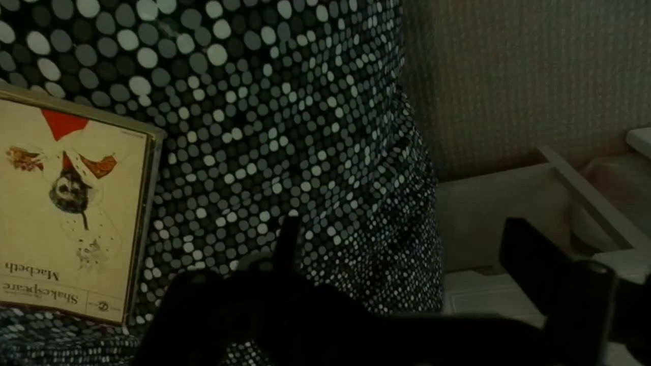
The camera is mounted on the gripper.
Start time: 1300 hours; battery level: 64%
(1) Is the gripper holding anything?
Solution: Nothing that can be seen
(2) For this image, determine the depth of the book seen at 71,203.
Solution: Roughly 10.9 in
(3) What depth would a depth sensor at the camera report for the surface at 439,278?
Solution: Roughly 18.7 in
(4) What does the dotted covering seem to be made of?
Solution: It seems to be made of fabric.
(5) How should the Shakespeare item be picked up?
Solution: Gently, by its edges
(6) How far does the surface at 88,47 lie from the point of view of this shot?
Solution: Roughly 9.2 in
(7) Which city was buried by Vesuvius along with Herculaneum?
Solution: Pompeii
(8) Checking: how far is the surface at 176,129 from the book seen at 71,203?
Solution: Roughly 4.0 in
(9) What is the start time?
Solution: 1300 hours
